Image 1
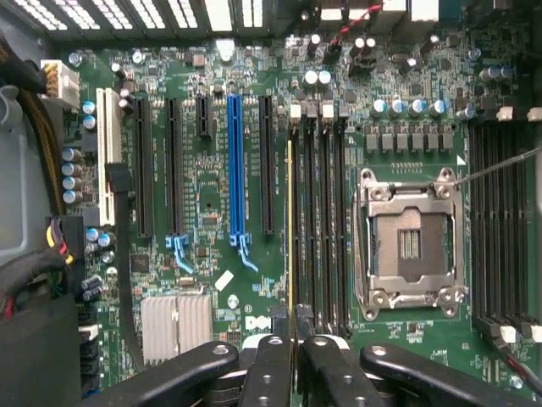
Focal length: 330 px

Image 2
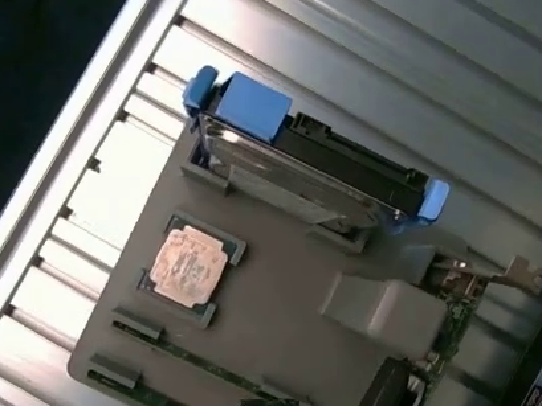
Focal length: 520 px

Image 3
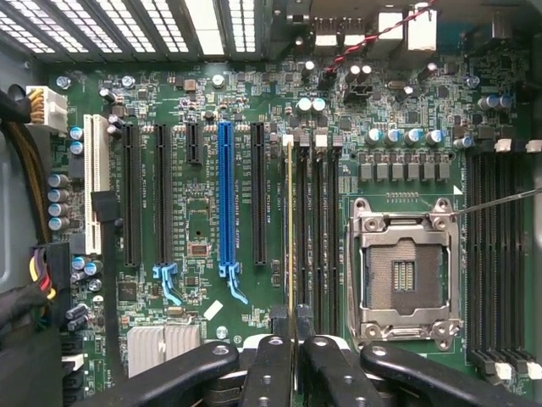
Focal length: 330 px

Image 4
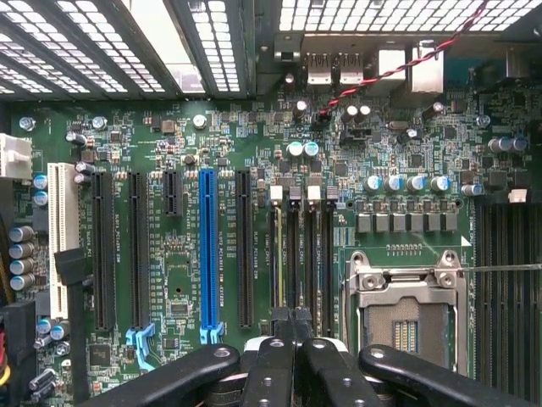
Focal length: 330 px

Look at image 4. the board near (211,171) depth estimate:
187 millimetres
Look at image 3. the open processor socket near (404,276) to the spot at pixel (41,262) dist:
221 millimetres
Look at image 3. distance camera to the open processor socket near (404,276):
221 millimetres
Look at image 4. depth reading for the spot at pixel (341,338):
197 millimetres
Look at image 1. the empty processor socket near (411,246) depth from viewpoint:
226 millimetres
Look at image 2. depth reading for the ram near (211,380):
349 millimetres
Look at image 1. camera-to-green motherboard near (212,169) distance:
224 millimetres
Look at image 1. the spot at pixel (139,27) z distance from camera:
208 millimetres
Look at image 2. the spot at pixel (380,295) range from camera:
234 millimetres
